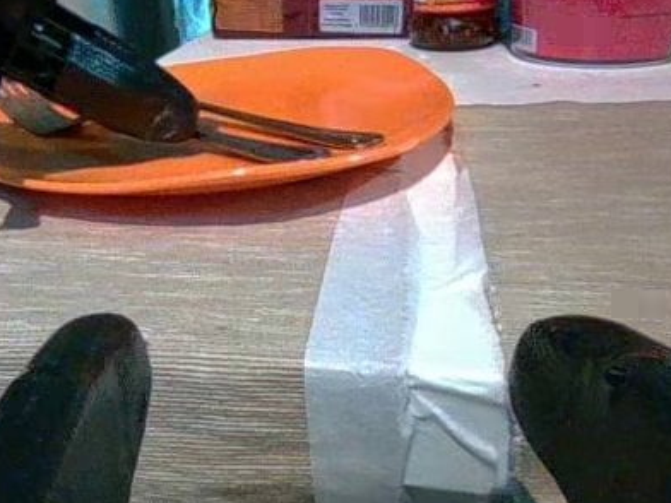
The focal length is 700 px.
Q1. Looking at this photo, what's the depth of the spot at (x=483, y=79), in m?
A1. It's roughly 0.420 m from the lens.

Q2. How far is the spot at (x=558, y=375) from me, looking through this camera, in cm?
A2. It's roughly 9.3 cm from the lens.

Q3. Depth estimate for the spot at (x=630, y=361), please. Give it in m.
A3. Estimated at 0.082 m.

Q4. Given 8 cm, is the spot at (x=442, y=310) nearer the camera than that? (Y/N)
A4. N

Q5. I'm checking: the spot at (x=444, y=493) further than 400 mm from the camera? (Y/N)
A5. N

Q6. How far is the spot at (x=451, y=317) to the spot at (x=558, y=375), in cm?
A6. I'd say 8.2 cm.

